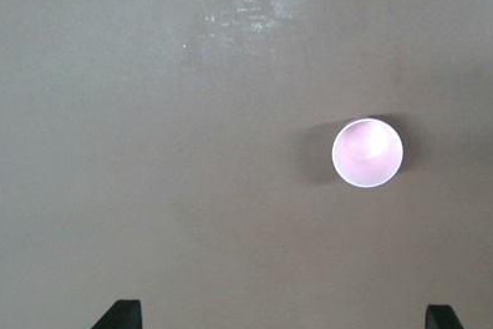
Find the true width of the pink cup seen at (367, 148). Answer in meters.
~0.083 m.

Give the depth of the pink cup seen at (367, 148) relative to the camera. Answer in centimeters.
~59.7 cm.

